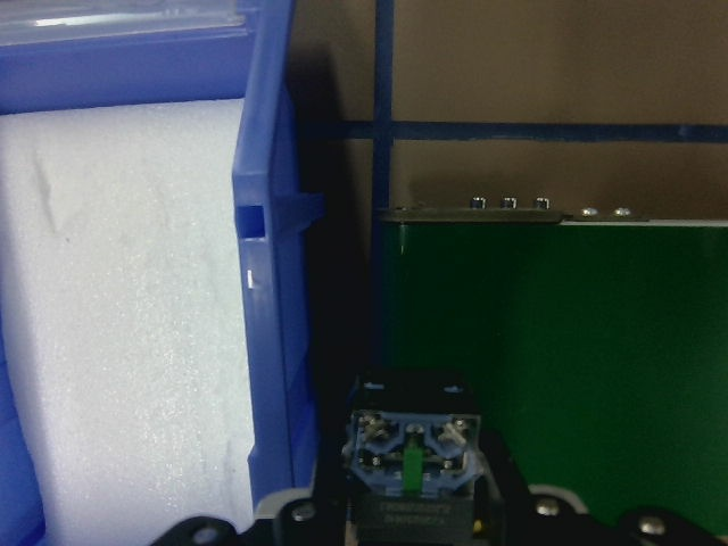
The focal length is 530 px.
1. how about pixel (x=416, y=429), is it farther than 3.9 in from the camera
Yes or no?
Yes
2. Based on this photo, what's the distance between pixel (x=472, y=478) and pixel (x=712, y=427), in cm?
17.1 cm
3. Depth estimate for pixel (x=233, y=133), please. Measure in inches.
10.7 in
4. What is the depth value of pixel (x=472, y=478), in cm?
13.7 cm
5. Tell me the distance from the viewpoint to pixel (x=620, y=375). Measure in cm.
24.1 cm
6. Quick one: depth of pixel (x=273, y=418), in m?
0.181 m
